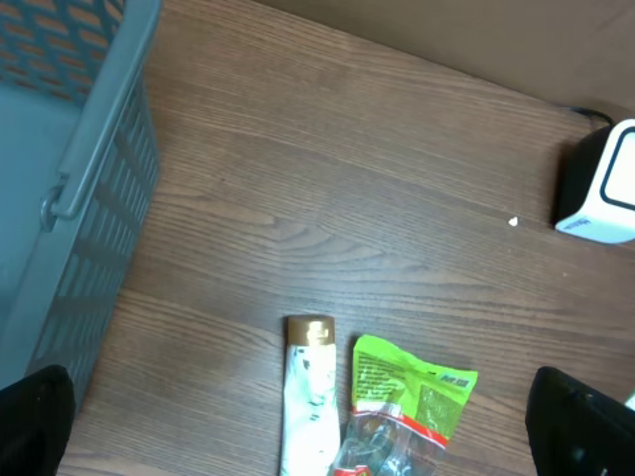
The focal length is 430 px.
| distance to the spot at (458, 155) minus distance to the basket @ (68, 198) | 0.329 metres |
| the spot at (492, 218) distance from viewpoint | 0.529 metres |
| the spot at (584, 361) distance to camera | 0.521 metres |
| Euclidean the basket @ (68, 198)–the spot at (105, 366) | 0.281 metres |
